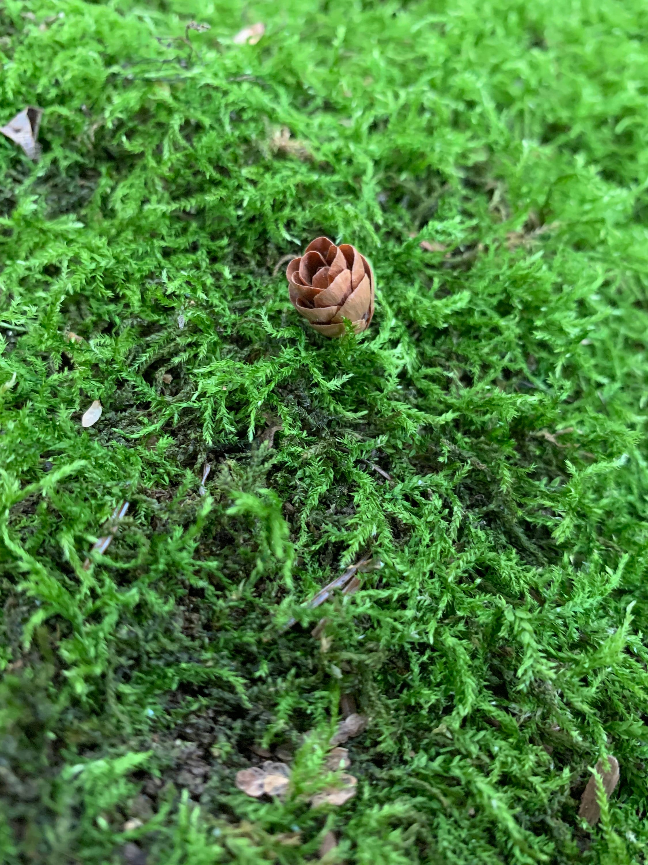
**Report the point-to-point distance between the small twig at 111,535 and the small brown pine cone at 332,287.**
roughly 5.1 centimetres

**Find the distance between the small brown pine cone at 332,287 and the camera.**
roughly 11.1 centimetres

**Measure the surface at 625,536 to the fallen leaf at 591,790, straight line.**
roughly 4.2 centimetres

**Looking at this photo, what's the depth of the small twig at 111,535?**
roughly 10.1 centimetres

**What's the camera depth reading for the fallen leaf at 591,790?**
roughly 10.0 centimetres

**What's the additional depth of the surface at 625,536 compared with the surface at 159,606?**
roughly 2.5 centimetres

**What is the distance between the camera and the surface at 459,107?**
roughly 14.7 centimetres

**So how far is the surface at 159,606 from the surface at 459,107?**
roughly 11.7 centimetres

